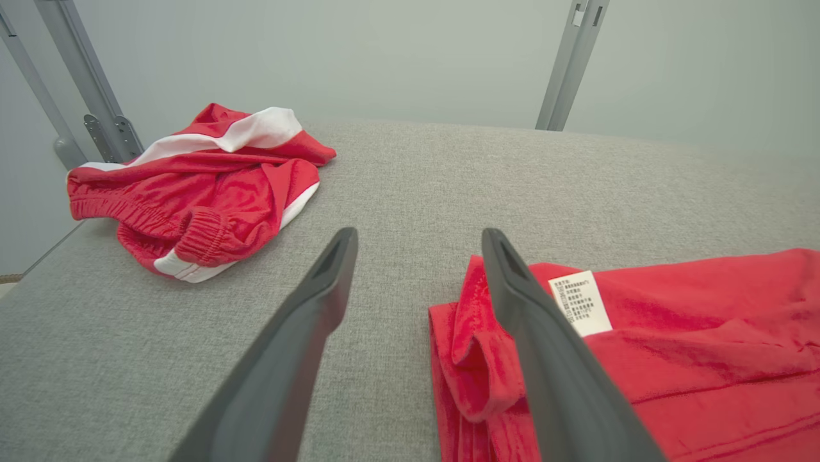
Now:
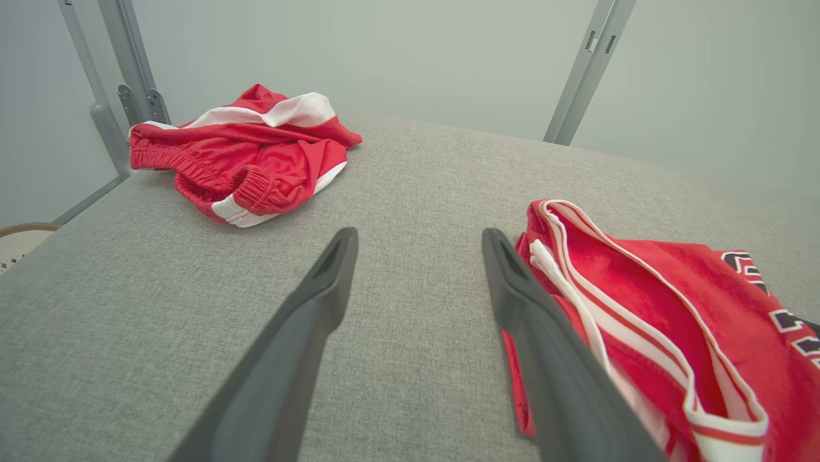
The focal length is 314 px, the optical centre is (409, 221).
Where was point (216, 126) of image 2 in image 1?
[163, 160]
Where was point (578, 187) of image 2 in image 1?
[584, 181]
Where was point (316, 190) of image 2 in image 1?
[284, 223]
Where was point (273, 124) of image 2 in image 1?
[230, 149]
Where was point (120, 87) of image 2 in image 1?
[86, 117]
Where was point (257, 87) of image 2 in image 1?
[213, 107]
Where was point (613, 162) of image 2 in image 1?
[616, 145]
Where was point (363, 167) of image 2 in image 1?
[339, 186]
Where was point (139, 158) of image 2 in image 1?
[79, 208]
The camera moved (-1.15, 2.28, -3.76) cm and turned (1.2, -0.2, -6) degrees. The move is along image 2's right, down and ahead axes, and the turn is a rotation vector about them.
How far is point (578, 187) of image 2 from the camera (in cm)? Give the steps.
In image 1: (584, 181)
Lens distortion: small
With the camera's turn undone = (584, 181) rotated by (-1.2, 0.2, 6) degrees = (588, 206)
Disparity in y = 206 − 187 = 19 px
Pixels from centre = 206 − 221 = -15 px
Depth = (focal length × move down − pixels from centre × move ahead) ÷ disparity = (314 × 2.28 − (-15) × (-3.76)) ÷ 19 = (715.92 − 56.4) ÷ 19 = 659.52 ÷ 19 = 34.7 cm
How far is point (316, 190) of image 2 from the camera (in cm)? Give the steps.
In image 1: (284, 223)
Lens distortion: small
With the camera's turn undone = (284, 223) rotated by (-1.2, 0.2, 6) degrees = (285, 217)
Disparity in x = 285 − 316 = -31 px
Pixels from centre = 285 − 409 = -124 px
Depth = (focal length × move right − pixels from centre × move ahead) ÷ disparity = (314 × (-1.15) − (-124) × (-3.76)) ÷ (-31) = (-361.1 − 466.24) ÷ (-31) = -827.34 ÷ (-31) = 26.7 cm
